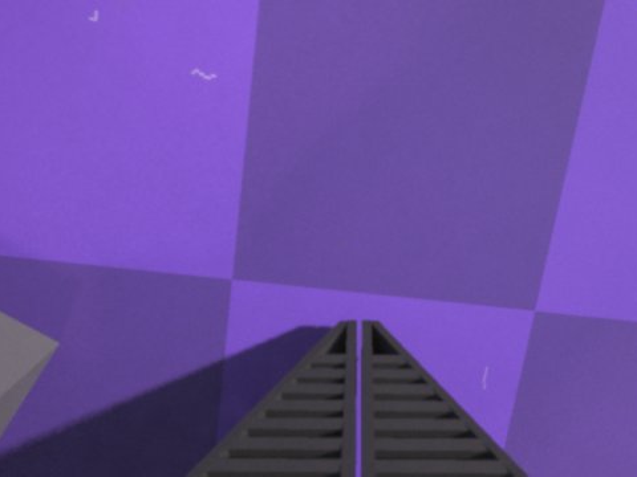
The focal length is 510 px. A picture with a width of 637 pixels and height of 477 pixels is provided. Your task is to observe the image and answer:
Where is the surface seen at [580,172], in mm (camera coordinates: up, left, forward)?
(12, -46, 88)

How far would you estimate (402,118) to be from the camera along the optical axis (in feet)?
0.278

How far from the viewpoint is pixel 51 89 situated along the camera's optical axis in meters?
0.082

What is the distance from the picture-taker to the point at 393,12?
0.081 m

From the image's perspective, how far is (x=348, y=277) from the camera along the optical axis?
0.091m

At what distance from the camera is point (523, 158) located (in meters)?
0.087

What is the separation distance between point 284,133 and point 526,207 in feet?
0.145

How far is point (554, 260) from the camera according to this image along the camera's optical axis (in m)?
0.091

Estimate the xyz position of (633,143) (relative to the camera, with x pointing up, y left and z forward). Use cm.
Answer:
(1.7, -5.6, 8.7)

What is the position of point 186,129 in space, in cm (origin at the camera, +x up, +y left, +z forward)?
(1.8, 2.1, 8.4)

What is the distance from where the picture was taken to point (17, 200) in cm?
8.6

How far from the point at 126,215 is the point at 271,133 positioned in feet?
0.090

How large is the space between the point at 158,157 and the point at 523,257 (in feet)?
0.214

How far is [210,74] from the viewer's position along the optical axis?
0.083 m

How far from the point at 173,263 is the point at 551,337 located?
2.77 inches

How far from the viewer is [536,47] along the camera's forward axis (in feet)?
0.271
